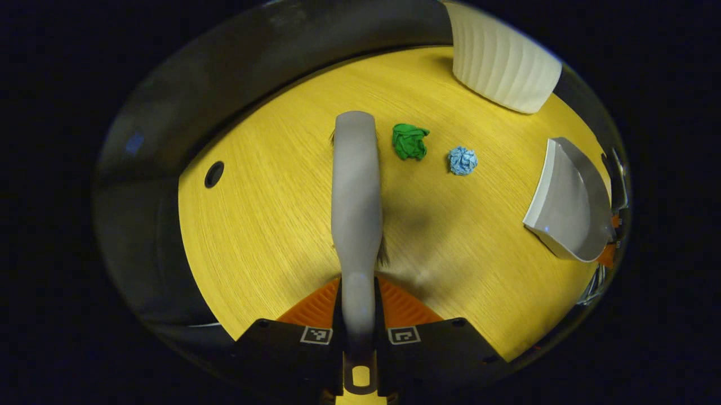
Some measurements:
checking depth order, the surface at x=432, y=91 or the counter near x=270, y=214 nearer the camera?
the counter near x=270, y=214
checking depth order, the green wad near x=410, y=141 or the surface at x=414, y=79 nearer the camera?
the green wad near x=410, y=141
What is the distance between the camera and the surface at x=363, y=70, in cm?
about 21.9 centimeters
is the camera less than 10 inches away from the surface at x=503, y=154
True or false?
true
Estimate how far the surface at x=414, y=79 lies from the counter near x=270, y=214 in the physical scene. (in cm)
about 28.8 centimeters
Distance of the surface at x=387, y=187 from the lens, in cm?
about 16.1 centimeters
